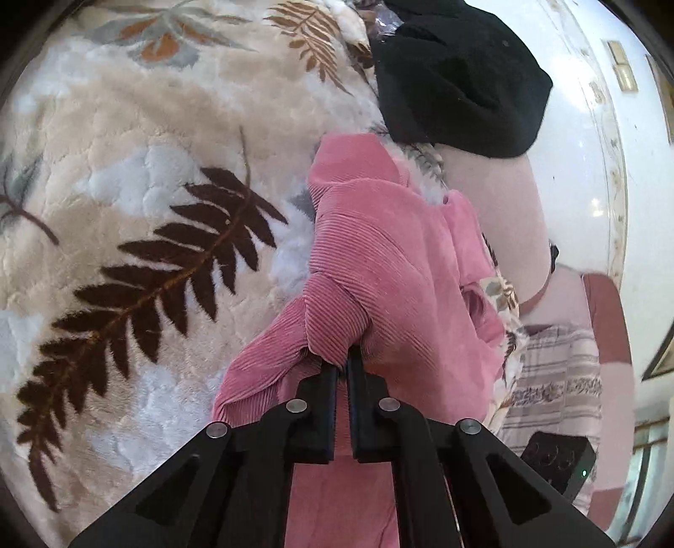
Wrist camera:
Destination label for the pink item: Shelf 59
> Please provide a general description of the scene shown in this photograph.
A black two-fingered gripper is positioned at a pink corduroy item lying on a plush, cream-coloured blanket with a leaf pattern. A black fabric item lies nearby, and pink and pale furnishings are visible in the background beside a shiny, light-coloured floor.
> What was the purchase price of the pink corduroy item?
The photograph cannot show this.
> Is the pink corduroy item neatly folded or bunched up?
The pink corduroy item is bunched up.
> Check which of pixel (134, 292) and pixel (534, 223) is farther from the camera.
Pixel (534, 223).
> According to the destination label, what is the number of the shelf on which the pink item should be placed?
The pink item should be placed on shelf 59.
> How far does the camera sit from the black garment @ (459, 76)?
13.8 inches.
